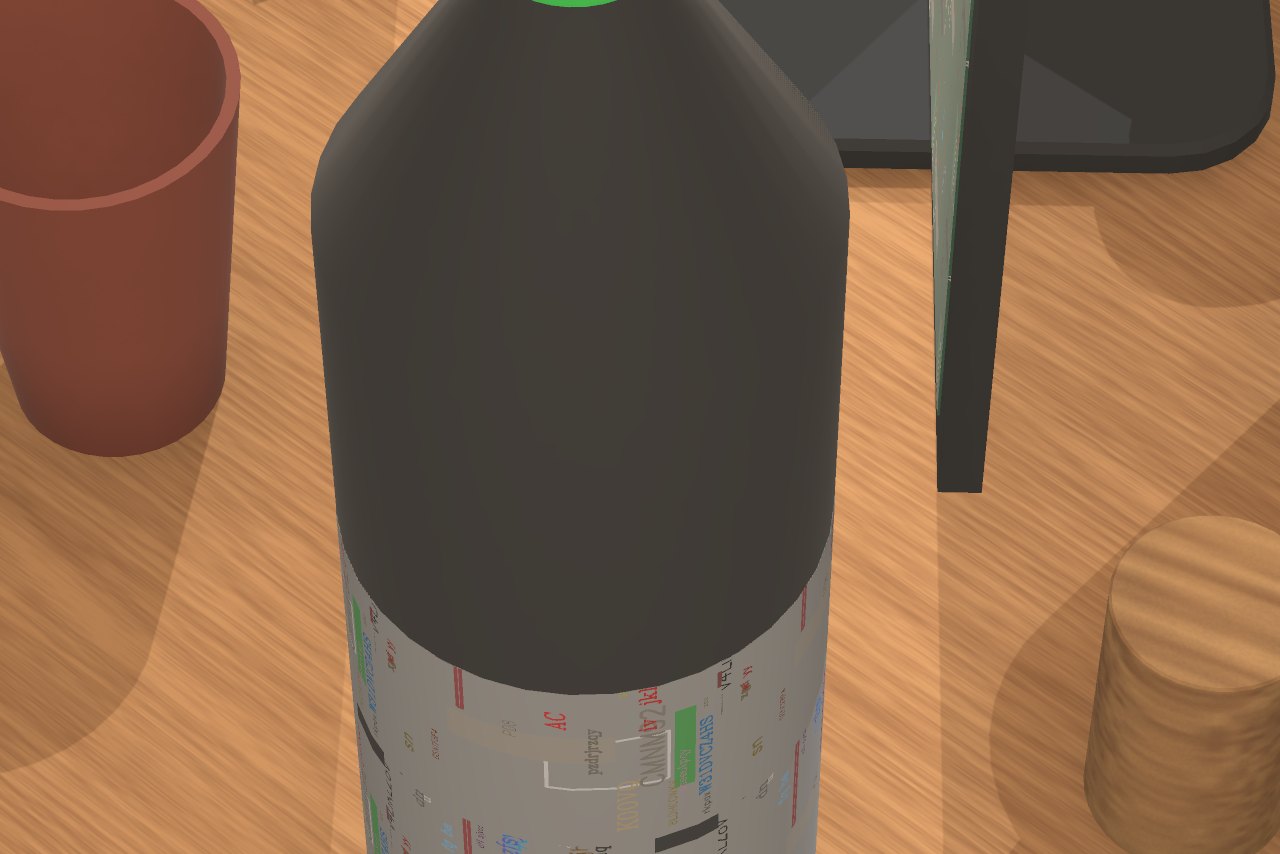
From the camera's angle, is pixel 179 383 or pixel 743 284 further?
pixel 179 383

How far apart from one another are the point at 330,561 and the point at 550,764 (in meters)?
0.200

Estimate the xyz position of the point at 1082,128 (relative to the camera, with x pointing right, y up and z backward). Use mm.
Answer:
(102, 69, -1045)

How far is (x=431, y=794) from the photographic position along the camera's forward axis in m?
0.815

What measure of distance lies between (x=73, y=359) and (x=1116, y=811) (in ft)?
0.789

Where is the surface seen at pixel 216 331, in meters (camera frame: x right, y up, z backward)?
(-0.092, 0.021, -0.985)

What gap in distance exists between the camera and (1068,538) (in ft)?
3.232

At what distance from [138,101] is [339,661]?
0.424 feet

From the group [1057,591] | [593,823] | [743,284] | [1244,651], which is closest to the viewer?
[743,284]

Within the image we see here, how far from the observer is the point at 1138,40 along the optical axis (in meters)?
1.062

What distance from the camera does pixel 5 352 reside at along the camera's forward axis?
3.224ft

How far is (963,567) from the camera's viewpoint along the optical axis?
3.217ft

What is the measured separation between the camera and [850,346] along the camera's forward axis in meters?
1.018

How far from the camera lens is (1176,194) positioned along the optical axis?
1.046m

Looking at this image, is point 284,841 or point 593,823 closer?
point 593,823

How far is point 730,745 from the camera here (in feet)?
2.623

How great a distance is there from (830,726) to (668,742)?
17.1cm

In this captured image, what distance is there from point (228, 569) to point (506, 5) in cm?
31.8

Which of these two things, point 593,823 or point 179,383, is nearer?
point 593,823

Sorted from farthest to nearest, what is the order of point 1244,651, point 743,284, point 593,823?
point 1244,651, point 593,823, point 743,284

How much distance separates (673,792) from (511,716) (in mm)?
38

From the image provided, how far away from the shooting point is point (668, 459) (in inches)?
28.52

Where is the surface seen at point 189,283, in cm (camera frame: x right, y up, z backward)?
(-9.5, 3.0, -95.6)
